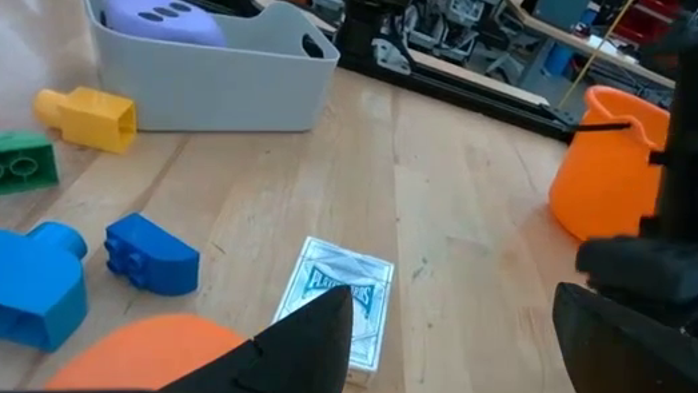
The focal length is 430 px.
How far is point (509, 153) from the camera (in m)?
0.584
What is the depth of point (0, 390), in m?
0.192
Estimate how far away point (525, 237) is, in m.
0.445
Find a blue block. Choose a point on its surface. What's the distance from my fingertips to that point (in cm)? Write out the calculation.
Where the fingertips would meet: pixel (451, 300), depth: about 10.9 cm
Blue block: pixel (151, 257), depth: about 23.4 cm
Ahead = object depth - fingertip depth = 23.4 - 10.9 = 12.5 cm
Right of the fingertips: about -15.2 cm
Down from the fingertips: about -0.2 cm
Total distance = sqrt(ahead^2 + right^2 + down^2) = sqrt(12.5^2 + (-15.2)^2 + (-0.2)^2) = 19.7 cm
